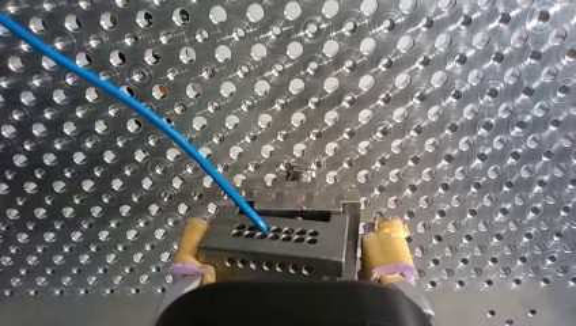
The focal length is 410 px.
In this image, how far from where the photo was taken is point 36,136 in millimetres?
257

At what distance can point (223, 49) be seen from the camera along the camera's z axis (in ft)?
0.751

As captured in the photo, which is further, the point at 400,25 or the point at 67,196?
the point at 67,196

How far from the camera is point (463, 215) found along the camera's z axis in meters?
0.272

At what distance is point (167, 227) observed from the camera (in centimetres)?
28.4

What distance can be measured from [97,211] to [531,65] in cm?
28.4

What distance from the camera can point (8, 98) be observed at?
0.809ft

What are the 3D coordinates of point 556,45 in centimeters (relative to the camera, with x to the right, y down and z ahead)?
(14.4, -7.0, 22.1)

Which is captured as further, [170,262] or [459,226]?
[170,262]

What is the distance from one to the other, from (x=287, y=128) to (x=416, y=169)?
8.6cm

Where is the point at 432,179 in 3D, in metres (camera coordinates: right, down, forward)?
(0.091, 0.004, 0.262)

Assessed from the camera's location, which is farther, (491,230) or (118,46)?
(491,230)

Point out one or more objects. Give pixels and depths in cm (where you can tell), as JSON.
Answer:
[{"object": "thin blue cable", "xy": [174, 133]}, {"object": "perforated metal tabletop", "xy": [476, 102], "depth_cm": 23.8}]

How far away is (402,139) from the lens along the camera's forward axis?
249mm

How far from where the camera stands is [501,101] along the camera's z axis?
0.237 m

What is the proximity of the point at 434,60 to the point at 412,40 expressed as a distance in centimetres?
1.7

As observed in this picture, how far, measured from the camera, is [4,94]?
0.806 feet

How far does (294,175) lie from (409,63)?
0.316ft
